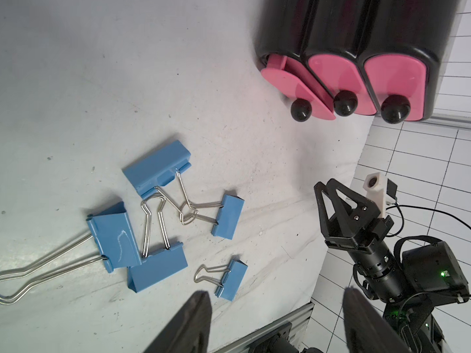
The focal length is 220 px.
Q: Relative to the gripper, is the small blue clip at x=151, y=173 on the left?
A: Yes
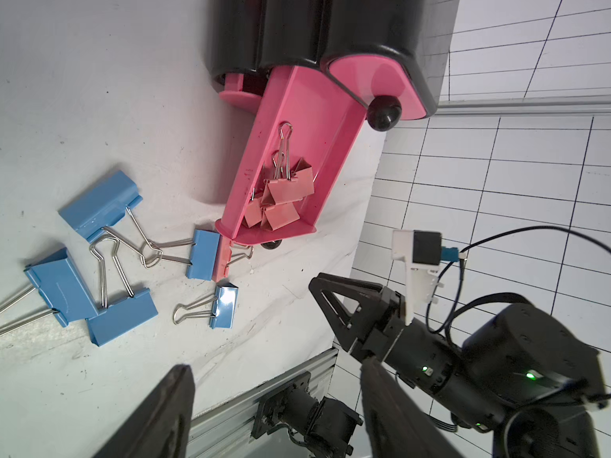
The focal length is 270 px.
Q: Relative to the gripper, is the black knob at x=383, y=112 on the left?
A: No
